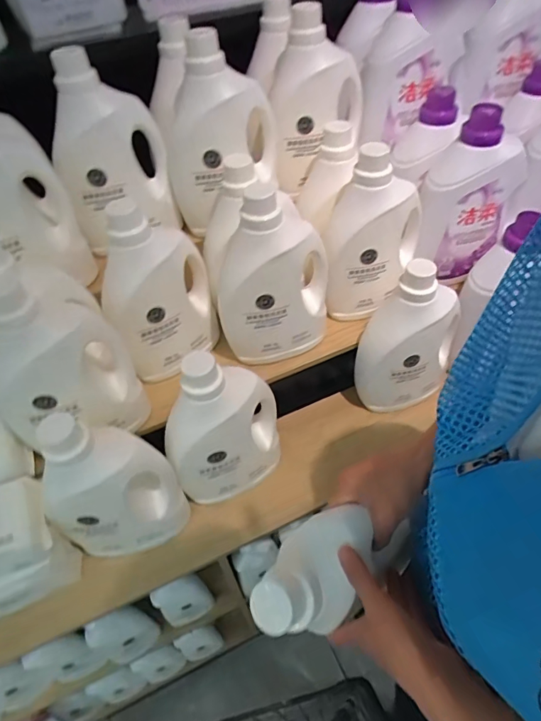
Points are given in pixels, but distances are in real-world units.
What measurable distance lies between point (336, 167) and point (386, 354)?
35.3 centimetres

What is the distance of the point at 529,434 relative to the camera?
0.969 ft

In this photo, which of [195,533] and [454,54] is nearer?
[195,533]

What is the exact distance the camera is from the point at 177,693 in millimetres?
1308

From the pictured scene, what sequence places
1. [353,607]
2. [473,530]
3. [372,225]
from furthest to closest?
[372,225], [353,607], [473,530]

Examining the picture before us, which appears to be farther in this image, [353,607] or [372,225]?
[372,225]

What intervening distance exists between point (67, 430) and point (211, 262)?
406mm

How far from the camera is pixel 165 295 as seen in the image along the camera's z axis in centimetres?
74.1

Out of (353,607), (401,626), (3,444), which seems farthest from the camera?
(3,444)

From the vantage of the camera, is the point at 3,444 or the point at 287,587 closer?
the point at 287,587

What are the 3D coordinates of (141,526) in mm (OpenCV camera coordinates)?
(-200, 257, 710)

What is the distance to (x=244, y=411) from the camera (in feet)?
2.20

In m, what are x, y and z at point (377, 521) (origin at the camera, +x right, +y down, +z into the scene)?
(0.115, 0.173, 0.491)

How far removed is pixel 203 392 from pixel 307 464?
329mm

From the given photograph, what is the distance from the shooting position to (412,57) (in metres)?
0.88

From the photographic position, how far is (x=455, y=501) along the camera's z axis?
0.34 m

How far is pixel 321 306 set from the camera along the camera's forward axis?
82.9cm

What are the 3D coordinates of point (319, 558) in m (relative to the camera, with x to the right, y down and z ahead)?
(0.051, 0.209, 0.484)

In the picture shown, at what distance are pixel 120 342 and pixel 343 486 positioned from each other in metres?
0.42

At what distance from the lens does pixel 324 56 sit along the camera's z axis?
2.675ft

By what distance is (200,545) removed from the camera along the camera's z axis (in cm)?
77.3

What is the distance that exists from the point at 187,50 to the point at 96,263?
0.38 m

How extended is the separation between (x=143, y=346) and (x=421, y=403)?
0.54m
